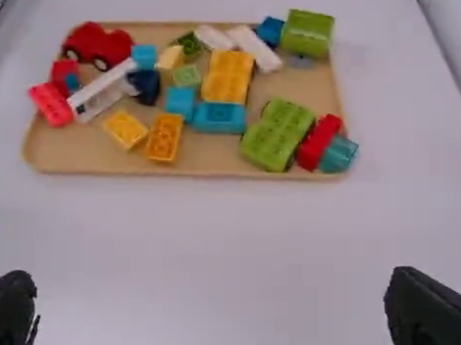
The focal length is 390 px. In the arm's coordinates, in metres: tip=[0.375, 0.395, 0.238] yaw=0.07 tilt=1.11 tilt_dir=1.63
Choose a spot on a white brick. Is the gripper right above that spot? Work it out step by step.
White brick: pixel (104, 91)
Spot straight below the gripper: below the picture
Error right in the picture ≈ -0.128 m
Error up in the picture ≈ 0.315 m
Picture right, in the arm's axes = (cos(yaw), sin(yaw)) = (cos(0.07), sin(0.07)) = (0.998, 0.070)
Picture up, in the arm's axes = (-sin(yaw), cos(yaw)) = (-0.070, 0.998)
Move = error right × picture right + error up × picture up = -0.128 × (0.998, 0.070) + 0.315 × (-0.070, 0.998) = (-0.150, 0.305) m
Goal = tip + move = (0.375, 0.395) + (-0.150, 0.305) = (0.225, 0.700) m
Distance to move = √((-0.150)² + 0.305²) = 0.340 m
Lined up (within 0.02 m)? 0.340 ≥ 0.02, so no
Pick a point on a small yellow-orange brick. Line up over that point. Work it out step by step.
Small yellow-orange brick: pixel (126, 128)
Spot straight below the gripper: below the picture
Error right in the picture ≈ -0.096 m
Error up in the picture ≈ 0.261 m
Picture right, in the arm's axes = (cos(yaw), sin(yaw)) = (cos(0.07), sin(0.07)) = (0.998, 0.070)
Picture up, in the arm's axes = (-sin(yaw), cos(yaw)) = (-0.070, 0.998)
Move = error right × picture right + error up × picture up = -0.096 × (0.998, 0.070) + 0.261 × (-0.070, 0.998) = (-0.114, 0.254) m
Goal = tip + move = (0.375, 0.395) + (-0.114, 0.254) = (0.261, 0.649) m
Distance to move = √((-0.114)² + 0.254²) = 0.278 m
Already lined up (within 0.02 m)? 0.278 ≥ 0.02, so no
